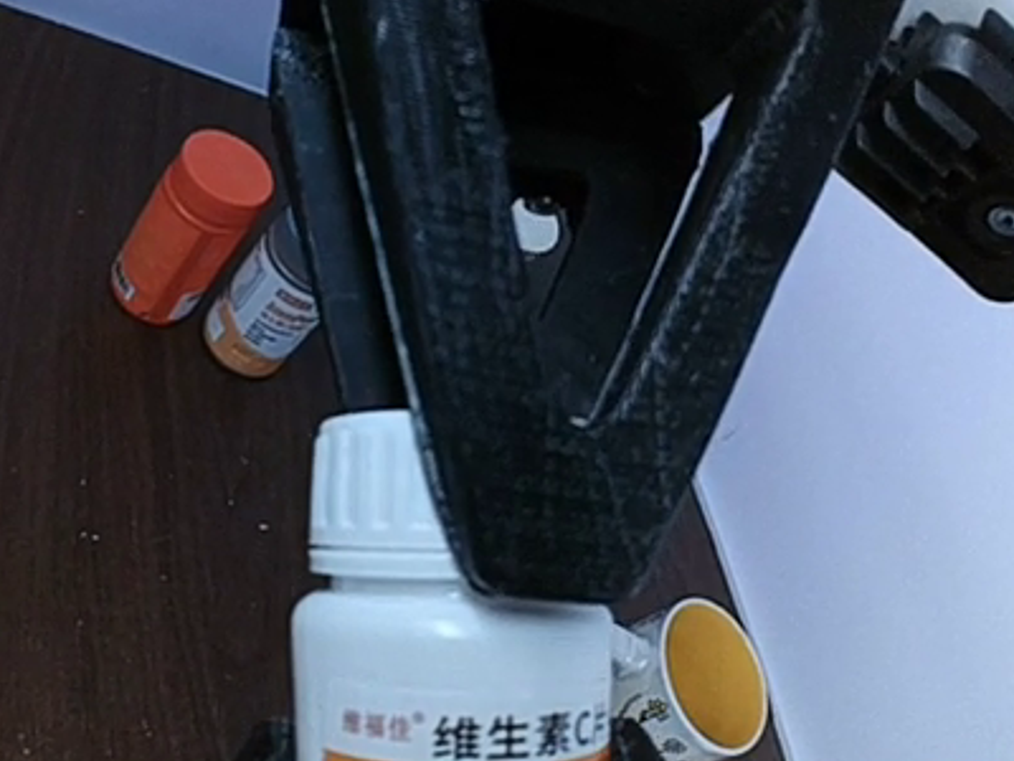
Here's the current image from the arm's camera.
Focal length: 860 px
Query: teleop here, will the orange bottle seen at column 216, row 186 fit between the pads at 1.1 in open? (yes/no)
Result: no
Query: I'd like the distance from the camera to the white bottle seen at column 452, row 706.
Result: around 2.7 in
